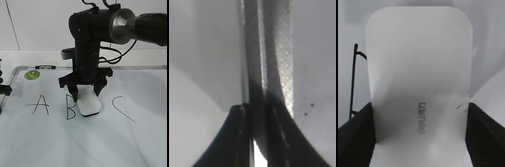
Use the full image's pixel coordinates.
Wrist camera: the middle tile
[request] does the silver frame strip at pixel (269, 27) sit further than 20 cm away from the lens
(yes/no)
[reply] No.
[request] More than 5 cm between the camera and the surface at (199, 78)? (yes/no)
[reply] Yes.
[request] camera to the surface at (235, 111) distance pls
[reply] 11.1 cm.
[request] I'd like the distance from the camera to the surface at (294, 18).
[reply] 10.6 cm.
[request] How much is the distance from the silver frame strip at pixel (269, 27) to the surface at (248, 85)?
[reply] 2.2 cm.
